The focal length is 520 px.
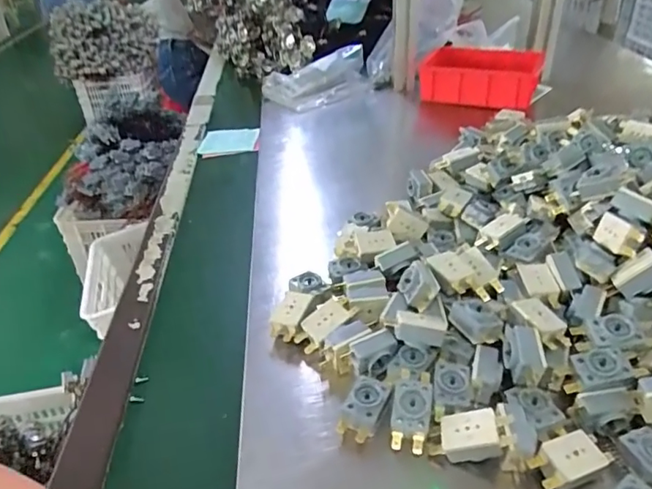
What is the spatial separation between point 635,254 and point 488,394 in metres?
0.176

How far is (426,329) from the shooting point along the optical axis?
413 mm

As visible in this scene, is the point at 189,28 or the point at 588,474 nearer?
the point at 588,474

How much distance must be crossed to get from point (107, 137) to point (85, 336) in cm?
74.8

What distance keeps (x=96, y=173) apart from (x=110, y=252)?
9.26 inches

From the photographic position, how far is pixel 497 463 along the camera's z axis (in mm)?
359

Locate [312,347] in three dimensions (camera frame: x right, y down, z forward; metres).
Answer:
(-0.011, 0.087, 0.439)

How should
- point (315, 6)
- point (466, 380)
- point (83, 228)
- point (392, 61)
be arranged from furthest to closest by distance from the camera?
point (83, 228) > point (315, 6) > point (392, 61) > point (466, 380)

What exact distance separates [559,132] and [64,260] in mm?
2013

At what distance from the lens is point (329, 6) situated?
1.290 metres

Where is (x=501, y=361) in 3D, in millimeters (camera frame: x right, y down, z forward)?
(138, 92, 408)

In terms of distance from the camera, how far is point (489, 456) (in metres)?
0.346

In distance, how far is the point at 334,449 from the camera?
1.227 ft

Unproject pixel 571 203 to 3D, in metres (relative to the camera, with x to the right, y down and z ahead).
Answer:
(0.243, -0.040, 0.516)

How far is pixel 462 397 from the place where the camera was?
15.21 inches

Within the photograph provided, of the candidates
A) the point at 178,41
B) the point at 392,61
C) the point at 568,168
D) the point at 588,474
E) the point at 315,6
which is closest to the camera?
the point at 588,474

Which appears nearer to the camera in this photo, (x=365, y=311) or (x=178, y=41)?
(x=365, y=311)

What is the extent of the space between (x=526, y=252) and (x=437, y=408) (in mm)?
190

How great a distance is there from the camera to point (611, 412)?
0.365 m

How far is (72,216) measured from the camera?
5.511 feet

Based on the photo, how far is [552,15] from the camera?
3.174ft

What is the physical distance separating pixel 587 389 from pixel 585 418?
21 mm
